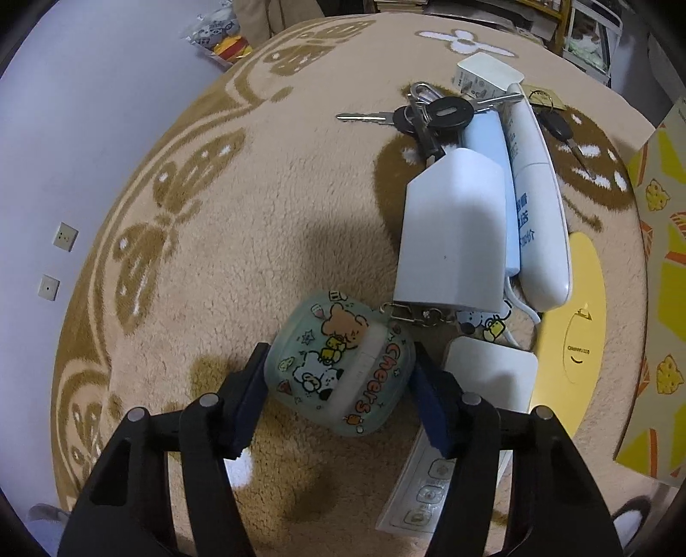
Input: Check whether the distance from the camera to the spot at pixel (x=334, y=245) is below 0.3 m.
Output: yes
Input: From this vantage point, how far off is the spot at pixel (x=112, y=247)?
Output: Around 0.202 m.
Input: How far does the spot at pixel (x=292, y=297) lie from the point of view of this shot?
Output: It's about 0.137 m away.
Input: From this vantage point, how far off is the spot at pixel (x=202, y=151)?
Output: Its depth is about 0.206 m.
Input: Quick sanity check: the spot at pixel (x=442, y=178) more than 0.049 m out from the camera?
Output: yes
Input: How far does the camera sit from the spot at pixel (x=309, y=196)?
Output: About 0.151 m.
